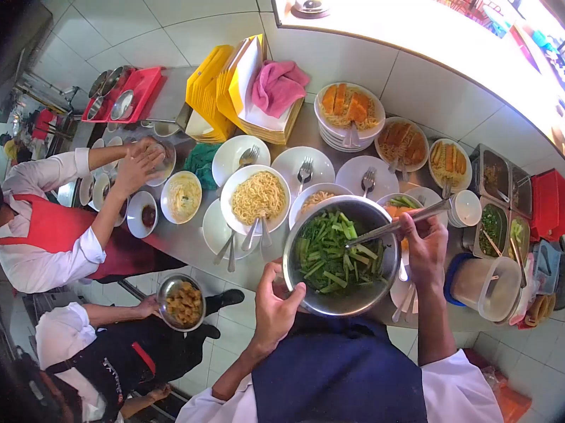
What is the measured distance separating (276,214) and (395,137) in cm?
40.0

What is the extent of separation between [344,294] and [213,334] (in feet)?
4.619

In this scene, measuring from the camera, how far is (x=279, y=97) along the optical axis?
19.62 inches

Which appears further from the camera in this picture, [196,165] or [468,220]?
[196,165]

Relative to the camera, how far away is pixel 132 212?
25.22 inches

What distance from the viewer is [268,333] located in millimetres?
299

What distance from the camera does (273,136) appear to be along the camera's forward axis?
543mm

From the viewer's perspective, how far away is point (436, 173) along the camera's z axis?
20.38 inches

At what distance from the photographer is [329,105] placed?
459 mm

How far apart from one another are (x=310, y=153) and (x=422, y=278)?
0.442 meters

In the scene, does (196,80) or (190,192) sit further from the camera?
(190,192)

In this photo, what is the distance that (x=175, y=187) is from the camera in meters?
0.642

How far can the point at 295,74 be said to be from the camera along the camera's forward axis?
0.473 m

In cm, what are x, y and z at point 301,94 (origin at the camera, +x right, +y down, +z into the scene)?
(4.2, -29.0, 48.0)

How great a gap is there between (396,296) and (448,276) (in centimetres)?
21.4

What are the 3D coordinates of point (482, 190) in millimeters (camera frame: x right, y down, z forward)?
(566, -55, 419)

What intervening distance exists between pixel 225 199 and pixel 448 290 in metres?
0.703

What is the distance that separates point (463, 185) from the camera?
1.573 ft

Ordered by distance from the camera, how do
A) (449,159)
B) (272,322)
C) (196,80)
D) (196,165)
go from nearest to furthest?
1. (272,322)
2. (196,80)
3. (449,159)
4. (196,165)

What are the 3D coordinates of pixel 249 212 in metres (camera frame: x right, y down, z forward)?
(-0.080, 0.002, 0.527)

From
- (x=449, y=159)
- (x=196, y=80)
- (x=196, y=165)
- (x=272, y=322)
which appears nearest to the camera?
(x=272, y=322)

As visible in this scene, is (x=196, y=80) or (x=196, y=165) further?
(x=196, y=165)

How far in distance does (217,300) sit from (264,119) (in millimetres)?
1303
